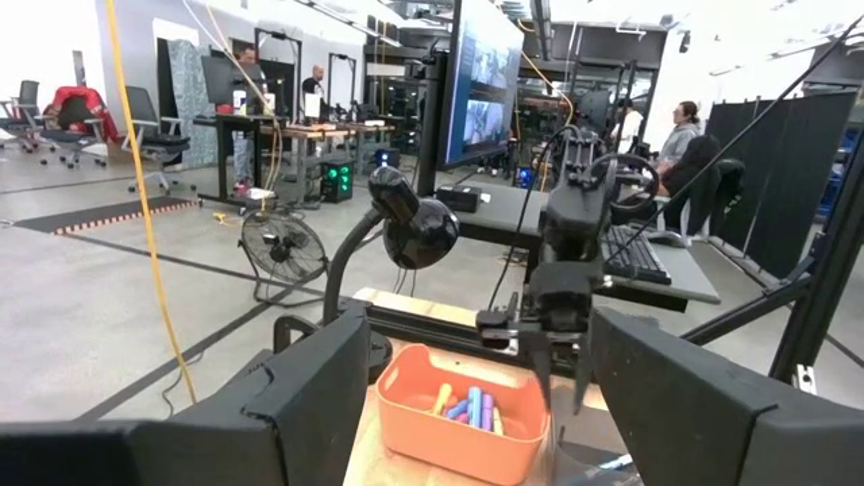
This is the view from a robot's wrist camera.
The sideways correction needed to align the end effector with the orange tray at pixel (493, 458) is 5 cm to the right.
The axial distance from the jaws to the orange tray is 27 cm.
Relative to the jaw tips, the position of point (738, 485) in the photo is lower.
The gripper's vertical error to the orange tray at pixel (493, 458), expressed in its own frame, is 32 cm down.
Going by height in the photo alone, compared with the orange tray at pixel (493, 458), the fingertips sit higher.
